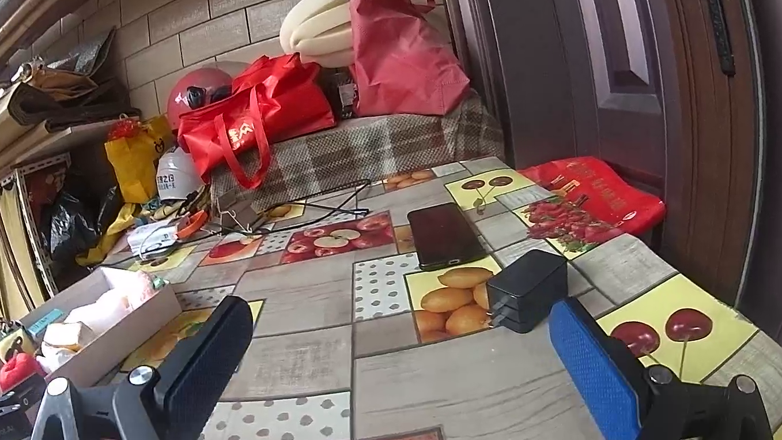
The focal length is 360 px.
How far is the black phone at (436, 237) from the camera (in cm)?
44.9
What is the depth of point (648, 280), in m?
0.246
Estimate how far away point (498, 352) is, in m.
0.239
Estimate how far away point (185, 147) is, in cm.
82.6
